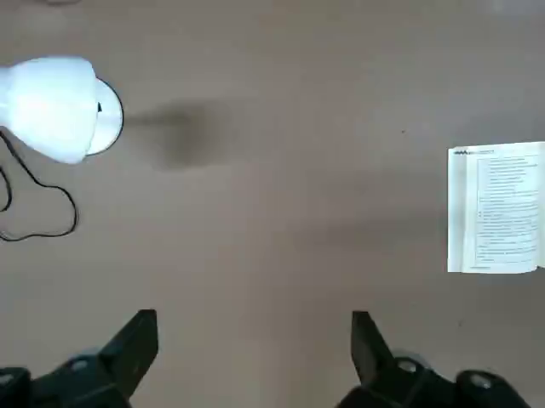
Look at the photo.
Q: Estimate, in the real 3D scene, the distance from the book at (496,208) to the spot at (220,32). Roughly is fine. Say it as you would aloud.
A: five hundred eighty-seven millimetres
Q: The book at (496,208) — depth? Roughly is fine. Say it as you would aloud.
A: five hundred ninety-two millimetres
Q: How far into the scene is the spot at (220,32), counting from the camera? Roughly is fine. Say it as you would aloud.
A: five hundred seventy-eight millimetres
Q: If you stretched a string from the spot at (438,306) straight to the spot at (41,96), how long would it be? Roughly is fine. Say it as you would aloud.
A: seven hundred nine millimetres
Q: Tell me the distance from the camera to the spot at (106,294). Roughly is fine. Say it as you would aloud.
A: six hundred thirty-five millimetres
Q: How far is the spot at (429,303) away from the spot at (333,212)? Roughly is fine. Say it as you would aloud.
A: two hundred sixty-eight millimetres
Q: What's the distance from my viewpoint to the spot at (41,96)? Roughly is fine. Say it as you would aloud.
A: three hundred two millimetres
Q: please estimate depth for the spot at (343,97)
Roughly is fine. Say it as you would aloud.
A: five hundred ninety-six millimetres
